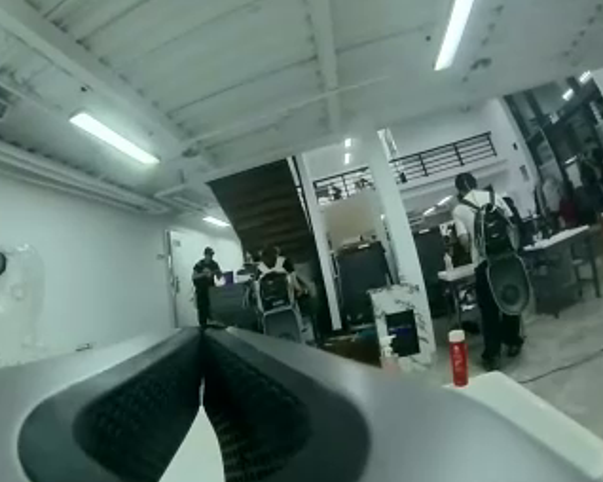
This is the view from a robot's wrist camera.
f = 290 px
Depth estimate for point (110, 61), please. 155.1 centimeters.
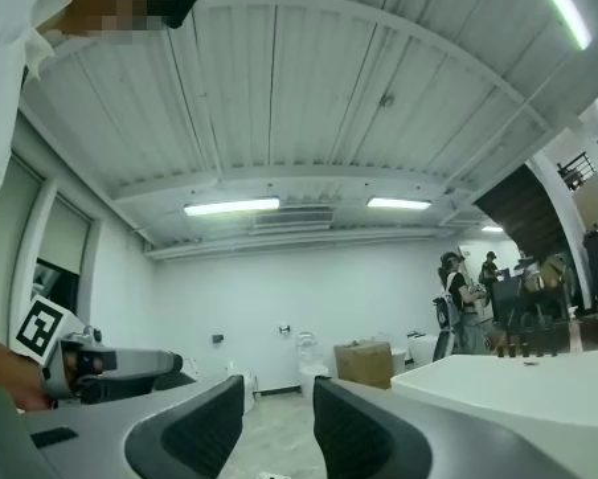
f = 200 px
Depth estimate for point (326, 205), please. 298.5 centimeters.
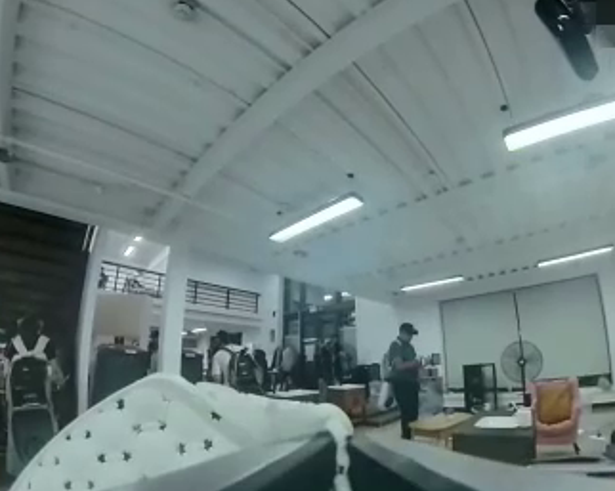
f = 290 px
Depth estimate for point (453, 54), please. 151.0 centimeters.
